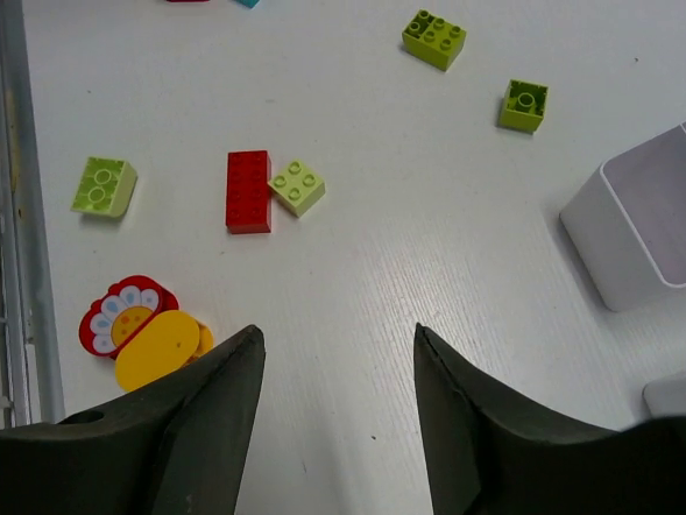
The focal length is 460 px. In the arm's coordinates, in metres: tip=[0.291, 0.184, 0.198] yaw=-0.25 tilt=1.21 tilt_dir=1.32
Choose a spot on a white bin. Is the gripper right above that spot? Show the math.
White bin: at (645, 221)
Spot straight below the gripper: (345, 391)
Error right in the picture ≈ 0.223 m
Error up in the picture ≈ 0.123 m
Picture right, in the arm's axes = (cos(yaw), sin(yaw)) = (cos(-0.25), sin(-0.25)) = (0.969, -0.247)
Picture up, in the arm's axes = (-sin(yaw), cos(yaw)) = (0.247, 0.969)
Move = error right · picture right + error up · picture up = 0.223 · (0.969, -0.247) + 0.123 · (0.247, 0.969) = (0.246, 0.064) m
Target = tip + move = (0.291, 0.184) + (0.246, 0.064) = (0.537, 0.248) m
Distance to move = √(0.246² + 0.064²) = 0.254 m
Lined up (within 0.02 m)? 0.254 ≥ 0.02, so no
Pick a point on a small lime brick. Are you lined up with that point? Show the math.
Small lime brick: at (296, 187)
Spot straight below the gripper: (345, 391)
Error right in the picture ≈ -0.040 m
Error up in the picture ≈ 0.151 m
Picture right, in the arm's axes = (cos(yaw), sin(yaw)) = (cos(-0.25), sin(-0.25)) = (0.969, -0.247)
Picture up, in the arm's axes = (-sin(yaw), cos(yaw)) = (0.247, 0.969)
Move = error right · picture right + error up · picture up = -0.040 · (0.969, -0.247) + 0.151 · (0.247, 0.969) = (-0.001, 0.156) m
Target = tip + move = (0.291, 0.184) + (-0.001, 0.156) = (0.290, 0.340) m
Distance to move = √((-0.001)² + 0.156²) = 0.156 m
Lined up (within 0.02 m)? 0.156 ≥ 0.02, so no
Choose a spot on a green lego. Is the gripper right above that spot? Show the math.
Green lego: at (431, 40)
Spot straight below the gripper: (345, 391)
Error right in the picture ≈ 0.069 m
Error up in the picture ≈ 0.293 m
Picture right, in the arm's axes = (cos(yaw), sin(yaw)) = (cos(-0.25), sin(-0.25)) = (0.969, -0.247)
Picture up, in the arm's axes = (-sin(yaw), cos(yaw)) = (0.247, 0.969)
Move = error right · picture right + error up · picture up = 0.069 · (0.969, -0.247) + 0.293 · (0.247, 0.969) = (0.139, 0.267) m
Target = tip + move = (0.291, 0.184) + (0.139, 0.267) = (0.430, 0.451) m
Distance to move = √(0.139² + 0.267²) = 0.301 m
Lined up (within 0.02 m)? 0.301 ≥ 0.02, so no
